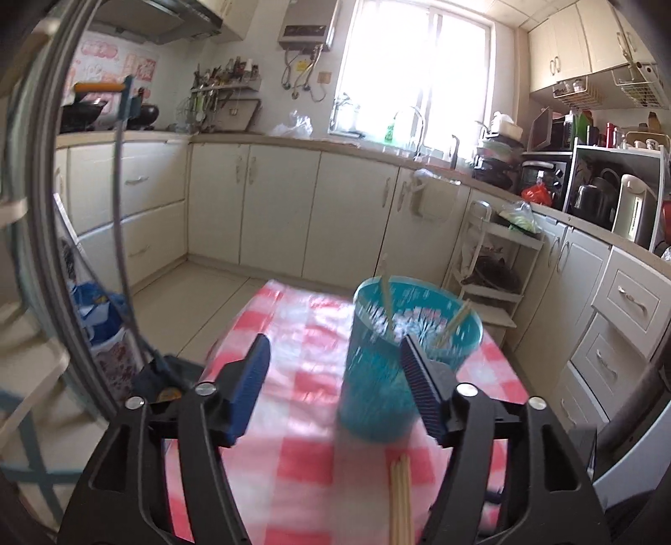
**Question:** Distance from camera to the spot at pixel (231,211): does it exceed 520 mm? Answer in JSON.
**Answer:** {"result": true}

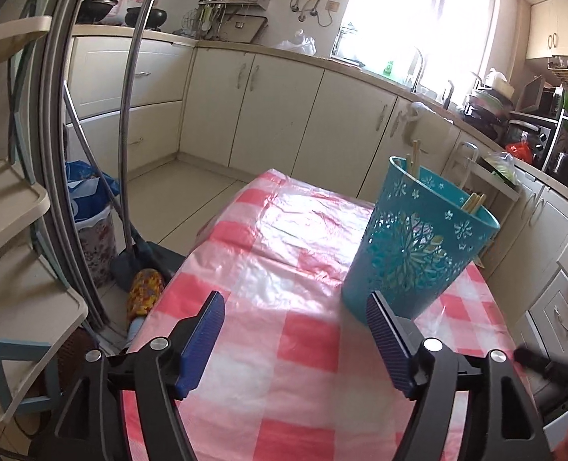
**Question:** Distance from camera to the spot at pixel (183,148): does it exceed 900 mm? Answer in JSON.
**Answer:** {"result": true}

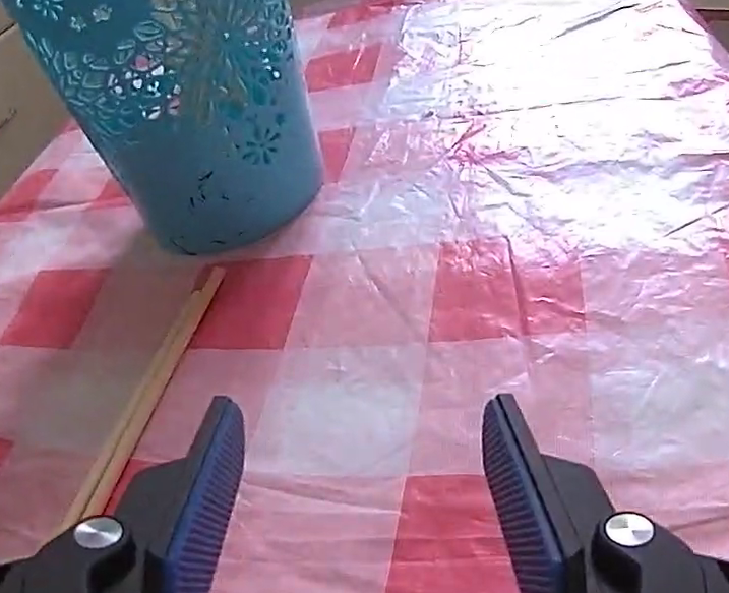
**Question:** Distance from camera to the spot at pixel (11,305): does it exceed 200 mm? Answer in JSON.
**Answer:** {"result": true}

